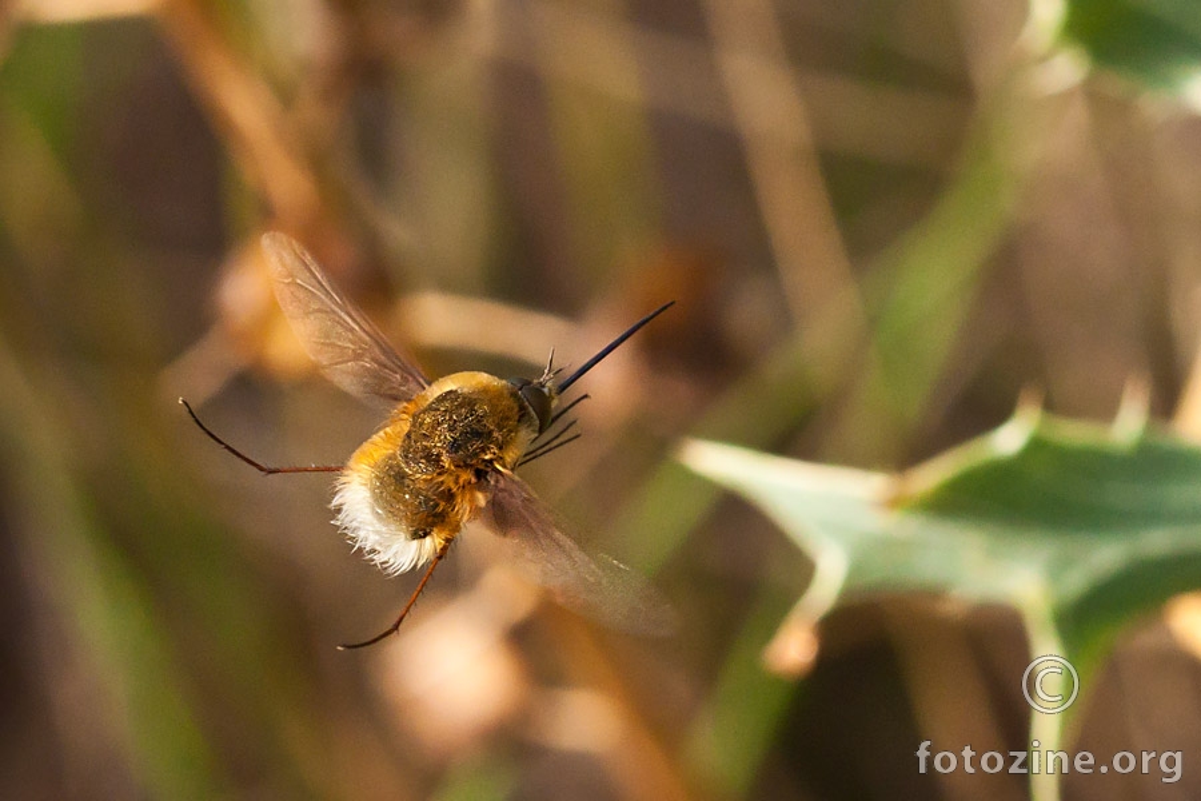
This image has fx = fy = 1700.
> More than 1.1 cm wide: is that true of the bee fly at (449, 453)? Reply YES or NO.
YES
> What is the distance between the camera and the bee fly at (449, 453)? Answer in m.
0.073
